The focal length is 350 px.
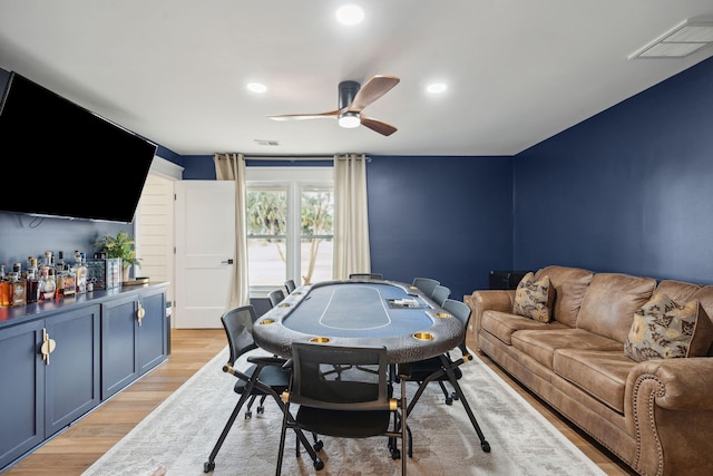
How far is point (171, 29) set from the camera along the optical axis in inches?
81.5

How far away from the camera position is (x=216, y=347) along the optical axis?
415 centimetres

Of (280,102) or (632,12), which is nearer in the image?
(632,12)

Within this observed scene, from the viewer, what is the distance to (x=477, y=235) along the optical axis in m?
5.38

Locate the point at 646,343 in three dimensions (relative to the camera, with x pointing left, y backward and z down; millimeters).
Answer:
(-1794, -2176, 654)

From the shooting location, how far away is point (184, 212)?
5043 millimetres

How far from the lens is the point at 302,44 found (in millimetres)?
2225

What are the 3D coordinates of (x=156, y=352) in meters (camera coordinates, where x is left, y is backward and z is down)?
(2.00, -3.53, 1.15)

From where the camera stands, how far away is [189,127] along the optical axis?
3943 mm

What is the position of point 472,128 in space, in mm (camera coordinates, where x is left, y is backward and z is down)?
(-1337, -4043, -1254)

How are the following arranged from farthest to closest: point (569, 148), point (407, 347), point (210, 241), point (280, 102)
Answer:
point (210, 241), point (569, 148), point (280, 102), point (407, 347)

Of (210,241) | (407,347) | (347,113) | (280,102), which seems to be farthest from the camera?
(210,241)

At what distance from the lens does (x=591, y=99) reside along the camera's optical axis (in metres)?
3.19

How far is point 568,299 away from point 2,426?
14.0 feet

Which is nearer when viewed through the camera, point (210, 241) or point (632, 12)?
point (632, 12)

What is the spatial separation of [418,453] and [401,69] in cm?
257

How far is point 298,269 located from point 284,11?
390cm

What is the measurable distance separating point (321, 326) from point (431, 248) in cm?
359

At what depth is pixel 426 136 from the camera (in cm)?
434

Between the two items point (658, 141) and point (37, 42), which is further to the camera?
point (658, 141)

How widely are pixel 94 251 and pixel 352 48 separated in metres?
3.17

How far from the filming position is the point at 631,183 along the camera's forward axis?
127 inches

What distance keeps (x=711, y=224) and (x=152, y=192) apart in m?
6.82
